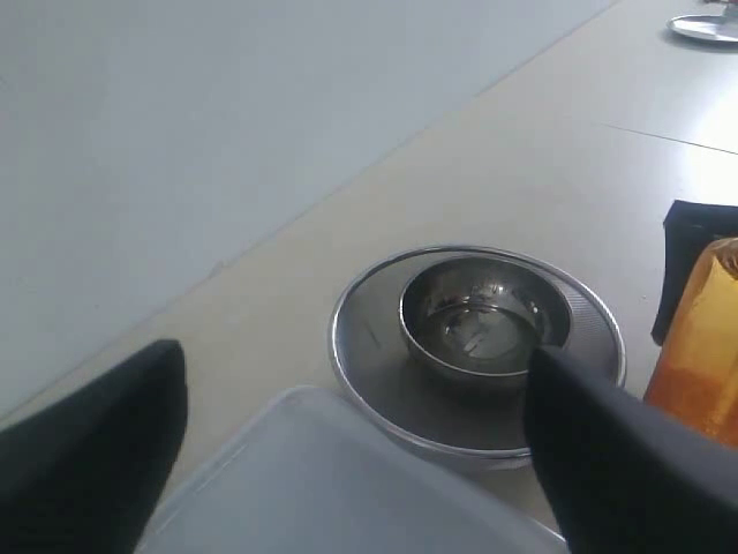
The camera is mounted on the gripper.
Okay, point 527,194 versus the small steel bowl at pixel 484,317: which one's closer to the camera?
the small steel bowl at pixel 484,317

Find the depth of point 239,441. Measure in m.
0.454 metres

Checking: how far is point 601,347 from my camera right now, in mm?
429 millimetres

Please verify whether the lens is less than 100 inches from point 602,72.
yes

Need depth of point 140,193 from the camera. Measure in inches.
20.3 inches

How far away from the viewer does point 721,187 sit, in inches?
28.0 inches

